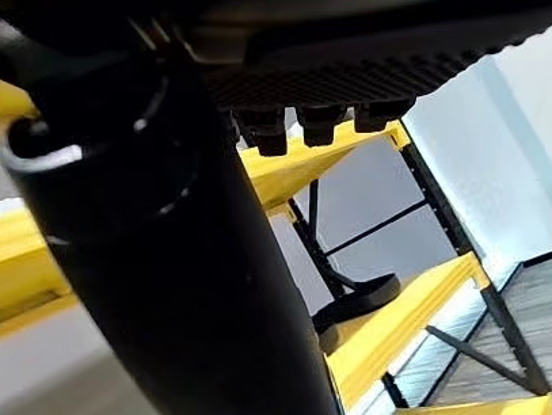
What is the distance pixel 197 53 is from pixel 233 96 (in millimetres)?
15

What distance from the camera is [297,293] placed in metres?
0.07

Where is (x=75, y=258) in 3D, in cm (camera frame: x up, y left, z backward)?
(-0.6, 2.5, -5.1)

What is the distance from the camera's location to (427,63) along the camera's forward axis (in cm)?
6.2

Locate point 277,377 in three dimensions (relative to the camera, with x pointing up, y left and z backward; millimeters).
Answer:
(-27, 0, -61)

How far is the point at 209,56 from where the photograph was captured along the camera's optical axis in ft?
0.18

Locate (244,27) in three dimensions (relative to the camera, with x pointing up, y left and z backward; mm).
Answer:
(22, 4, -53)

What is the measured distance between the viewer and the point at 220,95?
6.8 cm

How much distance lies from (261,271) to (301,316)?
14 millimetres

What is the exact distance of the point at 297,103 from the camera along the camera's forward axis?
74 mm

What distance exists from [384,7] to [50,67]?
39mm

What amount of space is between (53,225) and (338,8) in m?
0.04

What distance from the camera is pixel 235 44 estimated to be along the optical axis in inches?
2.15

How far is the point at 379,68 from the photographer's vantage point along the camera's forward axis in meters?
0.06

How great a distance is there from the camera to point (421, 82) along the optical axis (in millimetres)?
68

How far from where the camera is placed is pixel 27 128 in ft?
0.17

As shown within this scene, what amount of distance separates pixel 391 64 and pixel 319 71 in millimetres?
10
